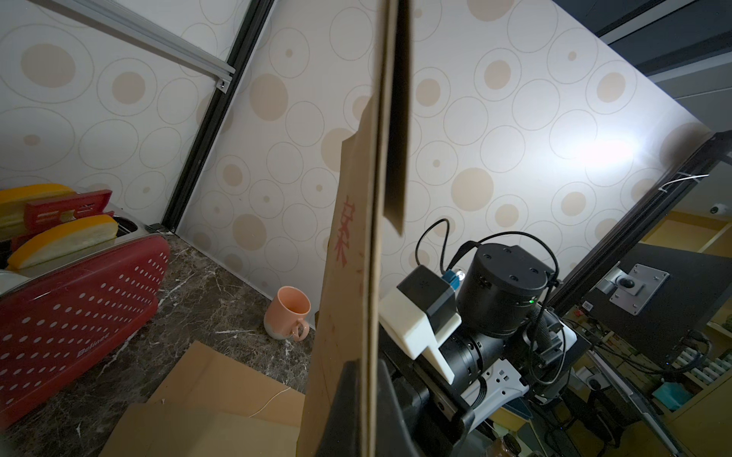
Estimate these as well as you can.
less depth (point (213,180) vs point (583,168)): Point (583,168)
camera range to point (259,282): 0.794 metres
viewer distance to point (192,376): 0.453 metres
